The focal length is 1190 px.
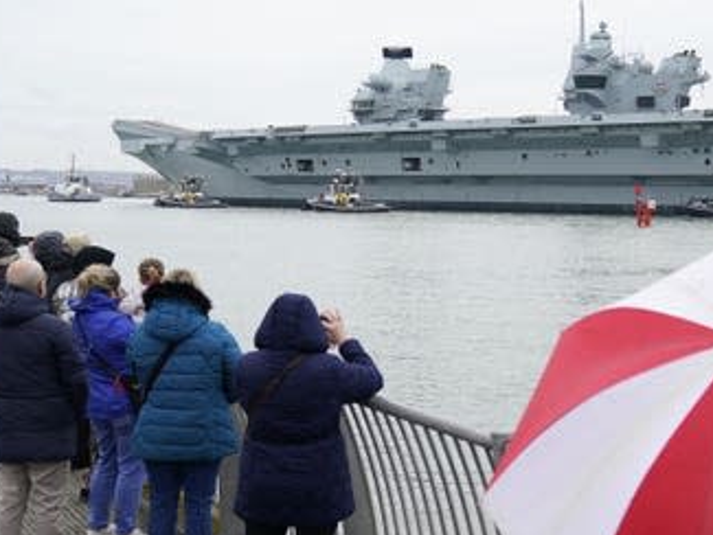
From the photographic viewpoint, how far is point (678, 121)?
6751 centimetres

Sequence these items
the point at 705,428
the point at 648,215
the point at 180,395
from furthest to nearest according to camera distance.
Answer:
the point at 648,215 → the point at 180,395 → the point at 705,428

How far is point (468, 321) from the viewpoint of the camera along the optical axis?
92.8 feet

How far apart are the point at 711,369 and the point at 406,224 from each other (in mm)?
68229

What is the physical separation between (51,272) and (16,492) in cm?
247

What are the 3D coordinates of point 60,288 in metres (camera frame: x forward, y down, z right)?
(7.75, 0.14, -1.85)

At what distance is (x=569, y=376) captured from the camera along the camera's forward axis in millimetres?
2215

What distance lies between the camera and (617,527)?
1906 mm

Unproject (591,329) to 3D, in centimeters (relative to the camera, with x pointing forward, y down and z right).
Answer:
(226, 12, 45)

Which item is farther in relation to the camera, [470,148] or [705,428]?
[470,148]

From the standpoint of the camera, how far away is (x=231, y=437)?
5.34m

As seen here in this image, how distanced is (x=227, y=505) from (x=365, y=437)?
1.42 metres

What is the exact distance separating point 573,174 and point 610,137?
4688 millimetres

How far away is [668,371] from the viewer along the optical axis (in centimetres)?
197

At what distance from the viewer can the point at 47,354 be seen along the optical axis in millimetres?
5648

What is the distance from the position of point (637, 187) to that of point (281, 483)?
238 feet

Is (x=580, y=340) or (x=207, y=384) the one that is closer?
(x=580, y=340)

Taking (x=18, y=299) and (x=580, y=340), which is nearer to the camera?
(x=580, y=340)

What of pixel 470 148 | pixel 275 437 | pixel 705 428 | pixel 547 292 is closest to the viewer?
pixel 705 428

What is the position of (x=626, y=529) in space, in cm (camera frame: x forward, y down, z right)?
(189, 43, 44)

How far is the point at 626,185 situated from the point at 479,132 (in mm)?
10276

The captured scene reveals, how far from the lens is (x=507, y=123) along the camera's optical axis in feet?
251

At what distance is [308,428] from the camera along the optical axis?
14.3ft
